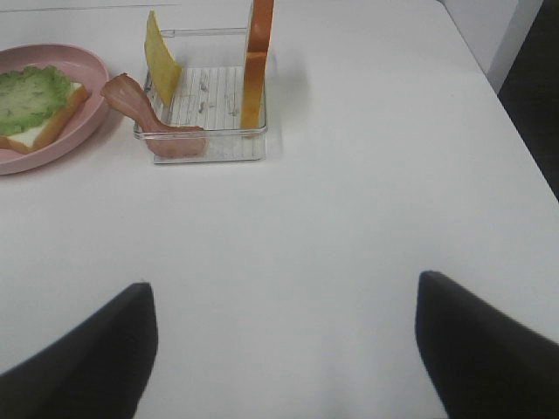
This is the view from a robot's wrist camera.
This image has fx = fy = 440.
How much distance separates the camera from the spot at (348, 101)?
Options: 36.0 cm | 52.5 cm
52.5 cm
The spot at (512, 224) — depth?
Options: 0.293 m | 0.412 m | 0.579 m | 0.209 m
0.412 m
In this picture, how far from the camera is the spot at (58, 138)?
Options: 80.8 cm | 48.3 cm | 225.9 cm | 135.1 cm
48.3 cm
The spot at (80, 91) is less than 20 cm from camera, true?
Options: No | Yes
No
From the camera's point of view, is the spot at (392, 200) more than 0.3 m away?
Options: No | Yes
Yes
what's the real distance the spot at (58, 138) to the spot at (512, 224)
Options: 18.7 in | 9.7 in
18.7 in
